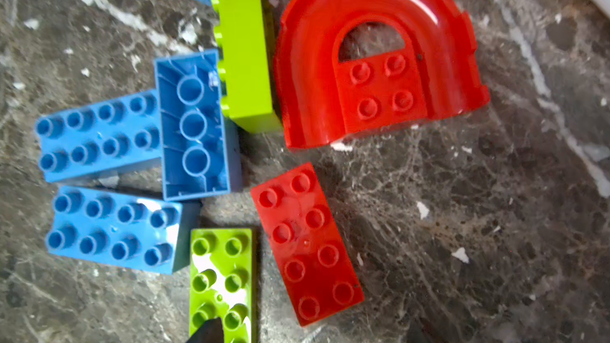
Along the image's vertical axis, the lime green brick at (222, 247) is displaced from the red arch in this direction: down.
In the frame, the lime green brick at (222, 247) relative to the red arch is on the left.
